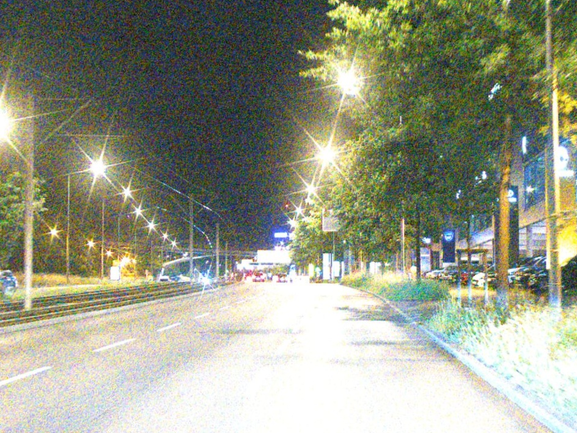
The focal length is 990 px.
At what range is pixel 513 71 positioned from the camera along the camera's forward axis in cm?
1781

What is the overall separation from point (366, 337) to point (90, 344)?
6.04 metres

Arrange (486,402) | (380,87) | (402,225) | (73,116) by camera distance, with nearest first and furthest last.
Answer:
(486,402), (380,87), (73,116), (402,225)

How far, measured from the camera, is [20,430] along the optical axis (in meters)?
9.20

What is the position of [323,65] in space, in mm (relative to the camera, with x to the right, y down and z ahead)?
(835, -3391, 23393)

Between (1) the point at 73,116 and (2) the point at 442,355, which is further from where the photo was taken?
(1) the point at 73,116

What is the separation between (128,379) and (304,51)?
11.9m

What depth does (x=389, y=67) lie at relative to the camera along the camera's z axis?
71.3 ft

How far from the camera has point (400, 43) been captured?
63.0ft

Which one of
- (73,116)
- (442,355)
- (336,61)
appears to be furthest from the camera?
(73,116)

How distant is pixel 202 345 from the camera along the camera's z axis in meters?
18.6

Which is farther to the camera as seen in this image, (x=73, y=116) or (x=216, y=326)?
(x=73, y=116)

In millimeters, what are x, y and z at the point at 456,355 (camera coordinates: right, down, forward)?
(2958, 2329, 17166)

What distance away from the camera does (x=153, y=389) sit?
39.6 ft

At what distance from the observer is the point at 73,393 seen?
458 inches

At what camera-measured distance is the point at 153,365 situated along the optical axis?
49.0 feet

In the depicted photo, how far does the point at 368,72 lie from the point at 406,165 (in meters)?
20.7

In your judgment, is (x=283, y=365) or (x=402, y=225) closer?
(x=283, y=365)

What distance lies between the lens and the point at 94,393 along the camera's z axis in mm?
11703

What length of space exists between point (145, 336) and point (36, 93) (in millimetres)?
18059

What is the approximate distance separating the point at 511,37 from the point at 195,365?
30.0 feet

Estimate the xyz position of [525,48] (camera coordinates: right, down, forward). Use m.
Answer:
(4.59, -3.10, 19.04)

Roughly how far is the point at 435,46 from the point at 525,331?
8375mm
